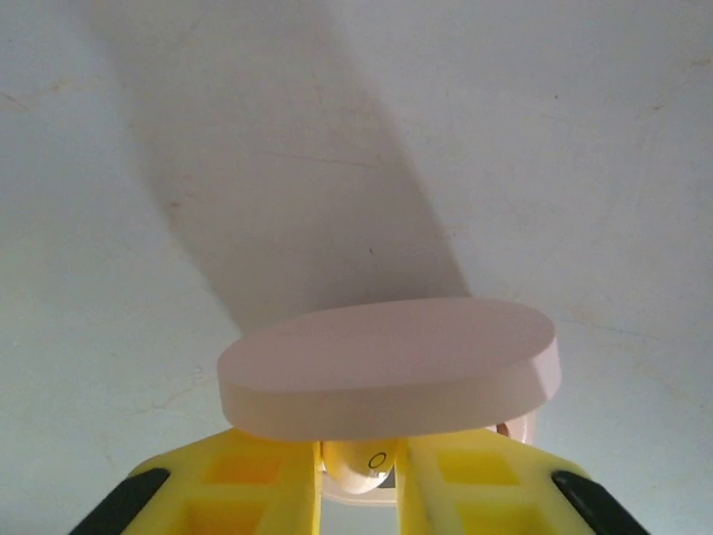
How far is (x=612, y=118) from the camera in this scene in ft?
0.324

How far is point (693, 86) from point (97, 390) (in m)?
0.170

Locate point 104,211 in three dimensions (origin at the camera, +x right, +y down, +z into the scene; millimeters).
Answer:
(-67, -15, 116)

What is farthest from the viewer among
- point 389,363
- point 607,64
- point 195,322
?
point 195,322

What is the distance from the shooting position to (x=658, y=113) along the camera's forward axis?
98 millimetres

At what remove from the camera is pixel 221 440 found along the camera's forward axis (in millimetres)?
74

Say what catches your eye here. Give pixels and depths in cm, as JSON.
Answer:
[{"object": "raised lid", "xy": [390, 361], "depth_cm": 6.9}]

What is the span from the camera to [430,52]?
3.96 inches

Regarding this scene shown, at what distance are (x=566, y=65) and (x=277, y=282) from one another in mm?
86

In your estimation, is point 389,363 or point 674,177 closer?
point 389,363

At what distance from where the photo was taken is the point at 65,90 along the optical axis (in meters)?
0.112

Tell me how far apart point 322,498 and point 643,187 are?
0.116 m

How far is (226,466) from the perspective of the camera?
0.070 m

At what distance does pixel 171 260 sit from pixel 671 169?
4.90 inches

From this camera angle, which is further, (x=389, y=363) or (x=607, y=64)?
(x=607, y=64)

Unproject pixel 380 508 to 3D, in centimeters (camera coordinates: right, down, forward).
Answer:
(0.7, 6.8, 12.3)

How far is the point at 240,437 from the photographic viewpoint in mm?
74

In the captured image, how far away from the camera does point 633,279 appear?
0.104 meters
